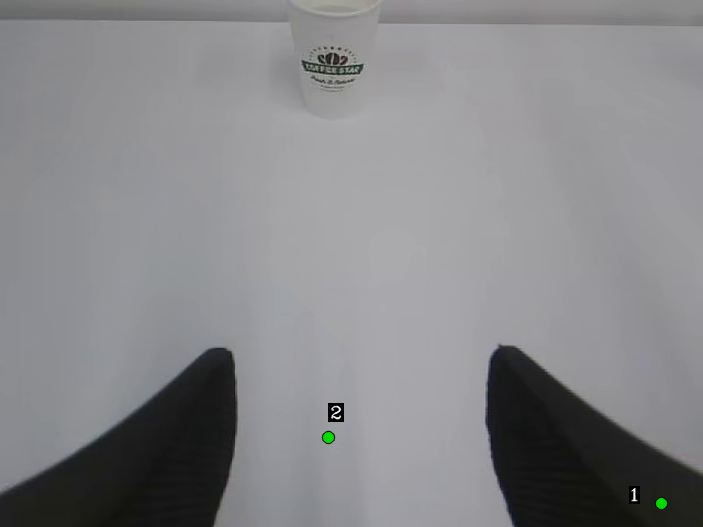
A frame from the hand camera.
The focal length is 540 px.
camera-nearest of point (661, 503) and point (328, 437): point (661, 503)
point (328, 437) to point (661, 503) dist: 291 millimetres
